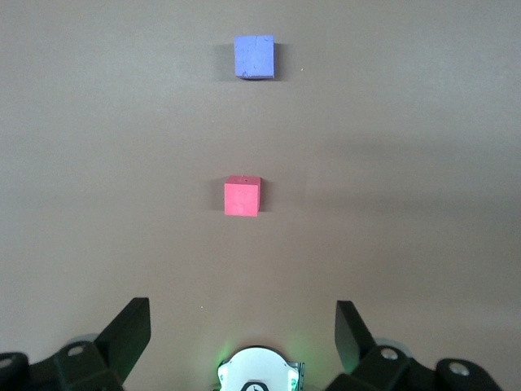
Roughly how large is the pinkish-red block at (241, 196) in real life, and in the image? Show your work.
Physical size ≈ 7.4 cm
Endpoints: (240, 215), (243, 176)
Apparent size = √((243 − 240)² + (215 − 176)²) = 39 px
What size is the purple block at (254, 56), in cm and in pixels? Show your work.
Physical size ≈ 6.2 cm
Endpoints: (254, 36), (254, 78)
Apparent size = 78 − 36 = 42 px
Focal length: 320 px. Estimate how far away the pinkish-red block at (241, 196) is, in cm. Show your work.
Distance = focal length × physical size / apparent size = 320 × 7.4 / 39 = 60.7 cm
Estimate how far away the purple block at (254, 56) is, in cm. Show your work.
Distance = focal length × physical size / apparent size = 320 × 6.2 / 42 = 47.2 cm
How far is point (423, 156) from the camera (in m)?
0.58
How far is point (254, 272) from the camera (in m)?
0.67
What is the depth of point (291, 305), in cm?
69.1
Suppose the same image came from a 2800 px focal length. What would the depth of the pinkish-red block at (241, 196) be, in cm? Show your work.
Distance = focal length × physical size / apparent size = 2800 × 7.4 / 39 = 531.3 cm
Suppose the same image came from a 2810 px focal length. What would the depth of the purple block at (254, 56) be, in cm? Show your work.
Distance = focal length × physical size / apparent size = 2810 × 6.2 / 42 = 414.8 cm
